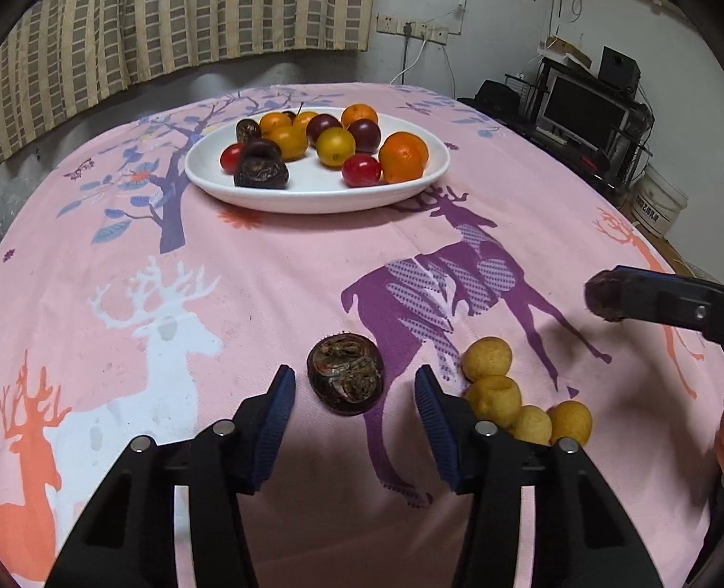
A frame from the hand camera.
(1) How far is the surface at x=517, y=211 from the surface at x=216, y=123? Answer in centimetres.
Solution: 42.4
(2) is the surface at x=183, y=413 behind the surface at x=216, y=123 depth-wise
Solution: No.
(3) Length of the straight line joining the surface at x=465, y=276 and the surface at x=364, y=223? Answer in centimetres.
Solution: 8.1
(4) Quick one: depth of the surface at x=364, y=223? Answer in centimetres.
Solution: 20.9
(5) The surface at x=398, y=311 from the surface at x=183, y=413, distance? Answer in centimetres.
Solution: 12.4
(6) For the surface at x=517, y=211 and the surface at x=465, y=276, how much farther from the camera is the first? Answer in centimetres.
Solution: 7.0
(7) How far does the camera sit from the surface at x=551, y=325? Answer in centimetres.
Solution: 16.3
(8) Estimate the distance between the camera and the surface at x=398, y=311. Answer in centimetres.
Solution: 15.9
